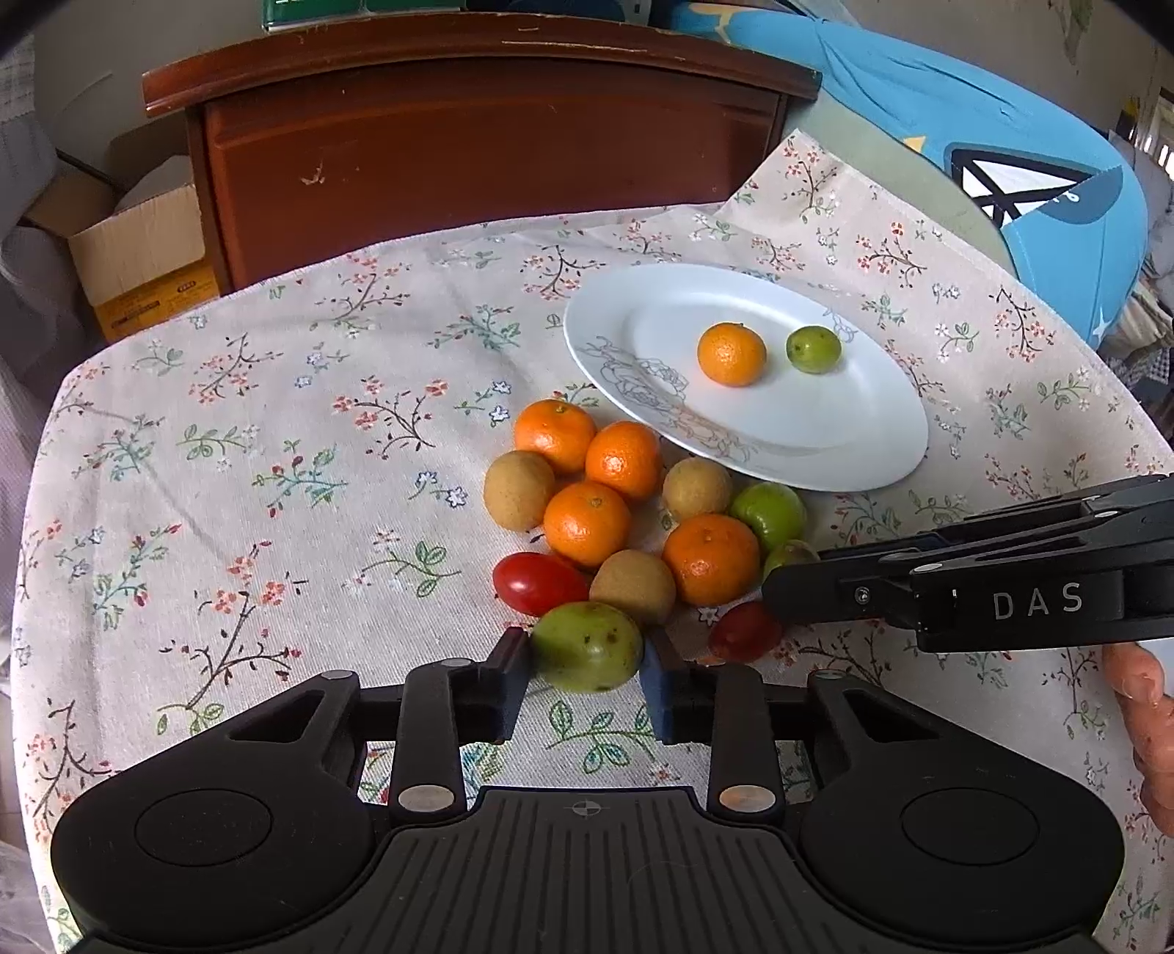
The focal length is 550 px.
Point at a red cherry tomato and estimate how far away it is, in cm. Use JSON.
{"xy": [532, 584], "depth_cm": 17.1}
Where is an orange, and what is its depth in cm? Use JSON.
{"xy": [711, 555], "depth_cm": 17.8}
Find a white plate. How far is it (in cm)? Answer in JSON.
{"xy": [850, 428], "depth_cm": 25.8}
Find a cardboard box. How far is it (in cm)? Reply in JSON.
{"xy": [144, 269], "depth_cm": 30.6}
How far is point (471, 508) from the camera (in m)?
0.21
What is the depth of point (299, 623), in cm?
16.6
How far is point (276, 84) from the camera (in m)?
0.20
